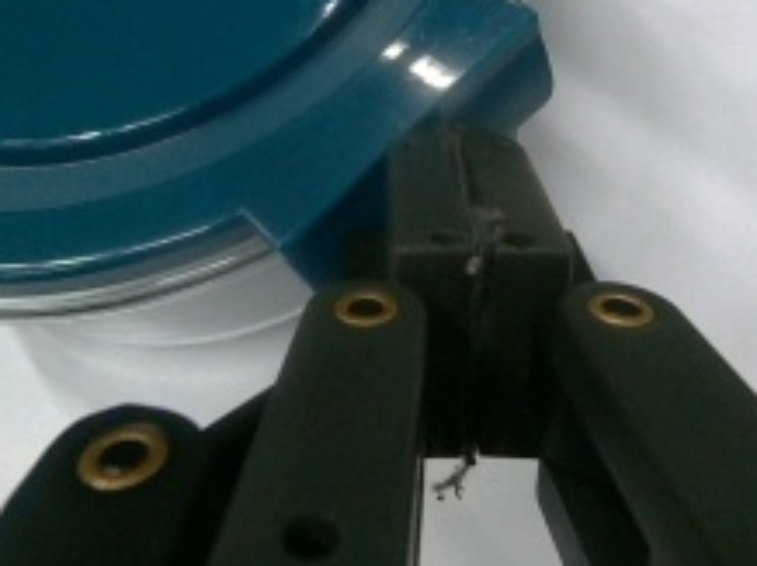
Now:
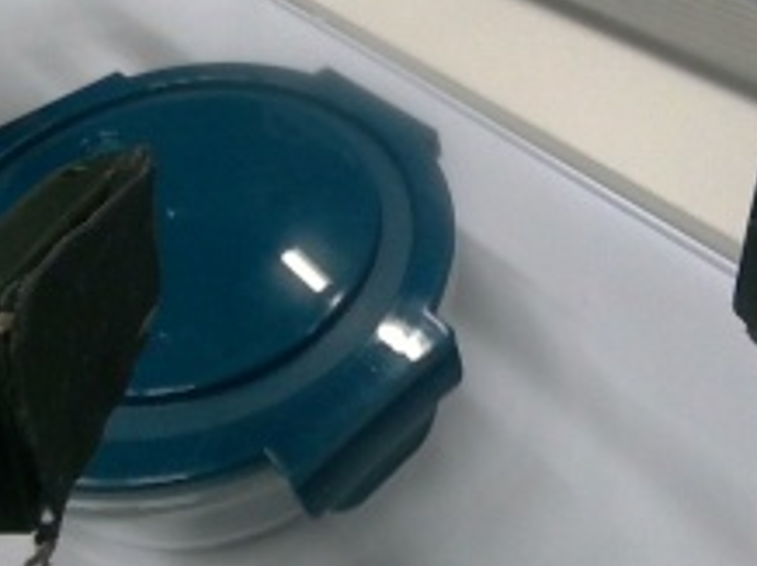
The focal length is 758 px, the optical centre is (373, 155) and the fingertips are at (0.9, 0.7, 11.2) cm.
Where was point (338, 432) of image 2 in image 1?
[349, 171]
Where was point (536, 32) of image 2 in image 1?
out of view
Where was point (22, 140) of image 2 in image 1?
out of view
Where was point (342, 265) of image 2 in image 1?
out of view
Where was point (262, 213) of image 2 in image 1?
out of view
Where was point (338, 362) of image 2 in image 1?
[354, 75]
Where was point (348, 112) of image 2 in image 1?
out of view
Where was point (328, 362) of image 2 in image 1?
[339, 76]
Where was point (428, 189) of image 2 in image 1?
out of view
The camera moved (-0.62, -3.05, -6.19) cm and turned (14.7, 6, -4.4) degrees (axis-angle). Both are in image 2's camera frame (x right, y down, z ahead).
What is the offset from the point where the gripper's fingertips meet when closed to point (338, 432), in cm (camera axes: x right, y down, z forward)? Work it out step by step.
Same point in image 1: (349, 171)
Lens distortion: small
Without the rotation = (349, 171) rotated by (-14.7, -6, 4.4) degrees = (257, 367)
Disparity in x = 257 - 338 = -81 px
Pixels from centre = 257 - 373 = -116 px
Depth = (focal length × move right - pixels from centre × move ahead) / disparity = (758 × (-0.62) - (-116) × (-6.19)) / (-81) = (-469.96 - 718.04) / (-81) = -1188 / (-81) = 14.7 cm
Right of the camera = (x - centre x) × depth / focal length = (338 - 373) × 14.7 / 758 = -0.7 cm
Down from the camera = (y - centre y) × depth / focal length = (432 - 155) × 14.7 / 758 = 5.4 cm
From the fingertips = (right, down, depth) - fingertips = (-0.7, 5.4, 14.7) - (0.9, 0.7, 11.2) = (-1.6, 4.7, 3.5) cm
Between the fingers? no
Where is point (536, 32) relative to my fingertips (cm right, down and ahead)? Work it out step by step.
Same point in image 1: out of view, so can't triangulate
Depth by eye ≈ 36.4 cm
Right of the camera = (x - centre x) × depth / focal length = (536 - 373) × 36.4 / 758 = 7.8 cm
Down from the camera = (y - centre y) × depth / focal length = (32 - 155) × 36.4 / 758 = -5.9 cm
From the fingertips = (right, down, depth) - fingertips = (7.8, -5.9, 36.4) - (0.9, 0.7, 11.2) = (6.9, -6.6, 25.2) cm
Between the fingers? no
